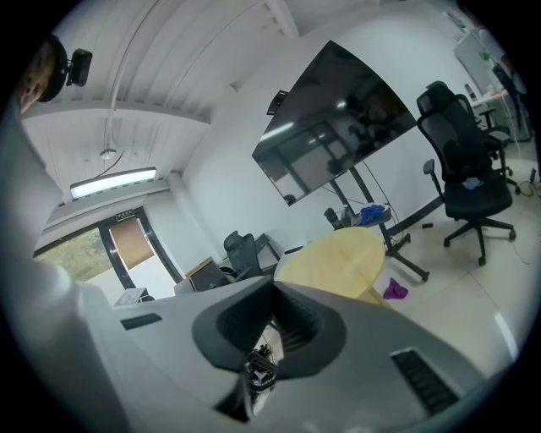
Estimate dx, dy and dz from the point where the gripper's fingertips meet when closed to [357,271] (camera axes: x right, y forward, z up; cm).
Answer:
(30.0, 25.8, -14.0)

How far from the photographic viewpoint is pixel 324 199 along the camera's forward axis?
1.33 metres

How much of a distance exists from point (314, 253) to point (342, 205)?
0.84m

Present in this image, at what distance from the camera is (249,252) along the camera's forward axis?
1.28m

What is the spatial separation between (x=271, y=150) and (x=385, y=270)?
1.32 metres

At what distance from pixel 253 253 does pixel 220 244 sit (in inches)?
51.47

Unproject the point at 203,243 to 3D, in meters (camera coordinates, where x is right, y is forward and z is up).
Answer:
(-1.318, 2.233, -0.531)

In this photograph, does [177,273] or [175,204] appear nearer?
[177,273]

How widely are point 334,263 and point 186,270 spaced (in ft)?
7.82

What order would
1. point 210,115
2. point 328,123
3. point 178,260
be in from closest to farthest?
point 328,123
point 210,115
point 178,260

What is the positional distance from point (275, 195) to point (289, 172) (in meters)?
0.51

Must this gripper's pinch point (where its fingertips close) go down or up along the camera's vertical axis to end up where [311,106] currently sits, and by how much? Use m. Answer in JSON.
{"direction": "up", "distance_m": 0.754}

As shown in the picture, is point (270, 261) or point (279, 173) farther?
point (270, 261)

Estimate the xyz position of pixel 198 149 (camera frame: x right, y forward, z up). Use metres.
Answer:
(-1.252, 1.836, 1.123)

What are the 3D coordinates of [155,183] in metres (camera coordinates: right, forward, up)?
(-2.324, 1.981, 0.649)

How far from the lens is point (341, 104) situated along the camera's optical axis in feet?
1.77

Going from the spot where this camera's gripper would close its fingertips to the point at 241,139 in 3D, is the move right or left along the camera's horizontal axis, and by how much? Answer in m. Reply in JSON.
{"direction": "left", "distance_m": 0.393}

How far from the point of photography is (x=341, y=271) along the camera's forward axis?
429 mm

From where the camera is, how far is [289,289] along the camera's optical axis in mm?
85

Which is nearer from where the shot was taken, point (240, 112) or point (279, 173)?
point (279, 173)

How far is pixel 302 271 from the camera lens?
60.7 centimetres

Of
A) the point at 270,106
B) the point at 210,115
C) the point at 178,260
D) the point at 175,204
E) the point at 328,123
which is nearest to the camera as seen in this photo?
the point at 328,123

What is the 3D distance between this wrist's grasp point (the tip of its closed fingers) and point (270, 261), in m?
1.87

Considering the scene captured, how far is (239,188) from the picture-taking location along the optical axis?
5.648ft

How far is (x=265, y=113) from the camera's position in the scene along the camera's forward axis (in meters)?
1.26

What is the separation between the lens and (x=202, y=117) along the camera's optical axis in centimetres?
149.2

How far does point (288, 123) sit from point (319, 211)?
0.95m
